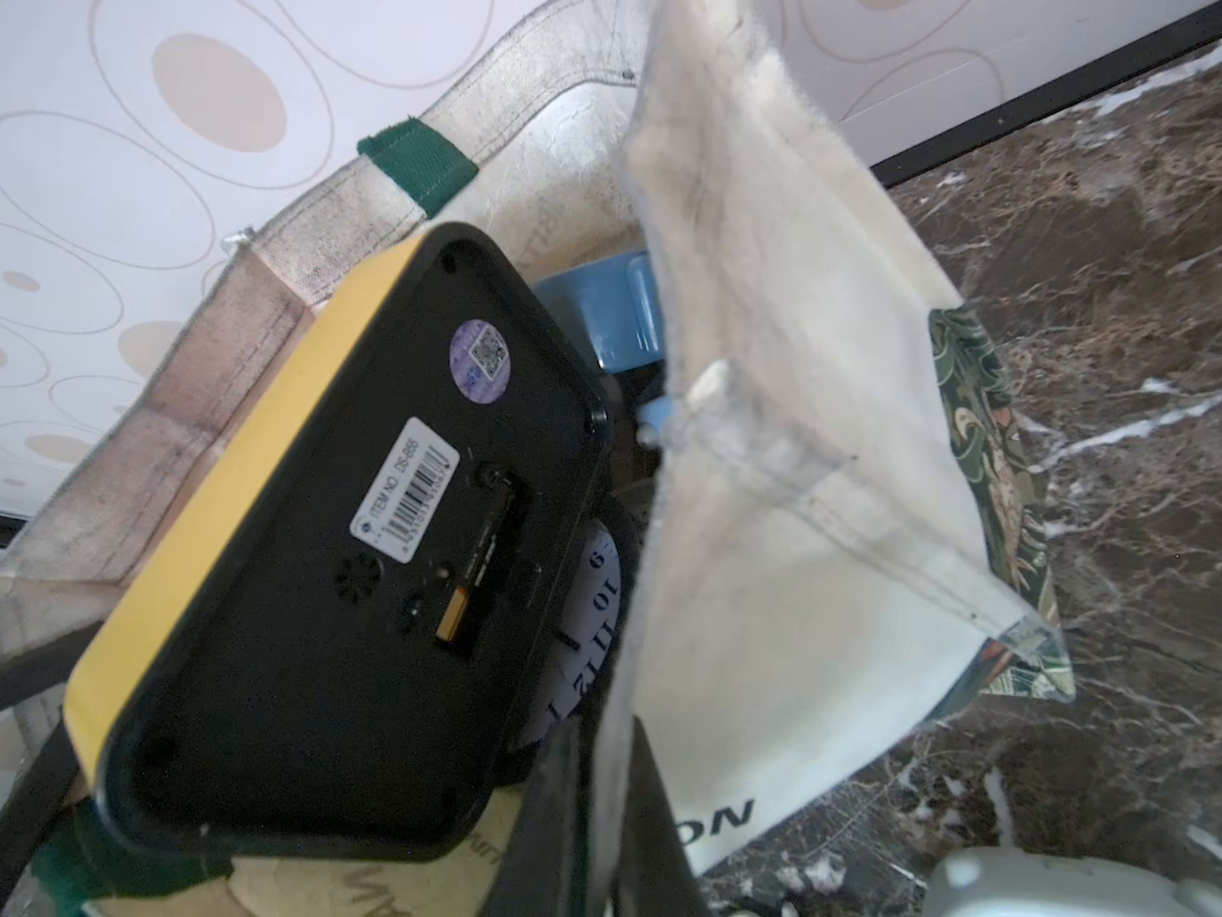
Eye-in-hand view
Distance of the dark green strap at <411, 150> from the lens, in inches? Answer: 7.9
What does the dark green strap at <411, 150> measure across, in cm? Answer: 3.8
